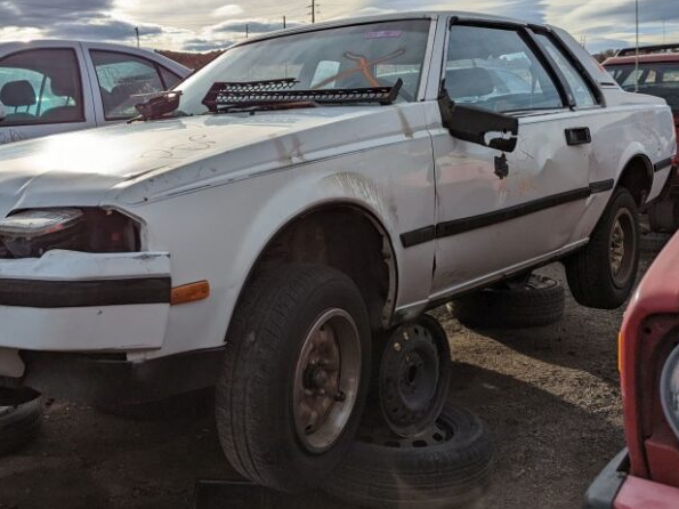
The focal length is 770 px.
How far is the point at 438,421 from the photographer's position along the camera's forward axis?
3137 millimetres

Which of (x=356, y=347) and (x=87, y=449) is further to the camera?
(x=87, y=449)

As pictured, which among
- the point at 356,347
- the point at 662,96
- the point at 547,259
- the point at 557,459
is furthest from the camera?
the point at 662,96

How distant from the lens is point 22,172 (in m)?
2.22

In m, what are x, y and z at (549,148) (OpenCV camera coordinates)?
(0.97, -0.50, 3.73)

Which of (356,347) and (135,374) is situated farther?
(356,347)

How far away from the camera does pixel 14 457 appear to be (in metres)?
3.04

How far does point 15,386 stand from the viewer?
209 cm

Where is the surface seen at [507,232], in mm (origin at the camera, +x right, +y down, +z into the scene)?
(725, -99, 3476)

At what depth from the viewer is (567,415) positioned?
348cm

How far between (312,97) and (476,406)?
1.58 m

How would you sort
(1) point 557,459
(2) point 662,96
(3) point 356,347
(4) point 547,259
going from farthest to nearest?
(2) point 662,96, (4) point 547,259, (1) point 557,459, (3) point 356,347

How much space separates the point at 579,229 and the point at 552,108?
25.8 inches

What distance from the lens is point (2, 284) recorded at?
1.88m

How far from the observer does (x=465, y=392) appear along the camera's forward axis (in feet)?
12.4

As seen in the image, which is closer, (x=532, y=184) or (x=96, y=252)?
(x=96, y=252)

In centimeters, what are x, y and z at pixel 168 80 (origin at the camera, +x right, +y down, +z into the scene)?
(-130, -133, 575)

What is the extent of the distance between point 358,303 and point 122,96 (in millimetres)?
3445

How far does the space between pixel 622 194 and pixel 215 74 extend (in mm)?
2447

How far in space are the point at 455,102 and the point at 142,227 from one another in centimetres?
180

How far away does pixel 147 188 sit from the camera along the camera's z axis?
1998 millimetres

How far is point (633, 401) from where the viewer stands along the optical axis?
1.45m

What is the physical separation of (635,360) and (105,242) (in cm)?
128
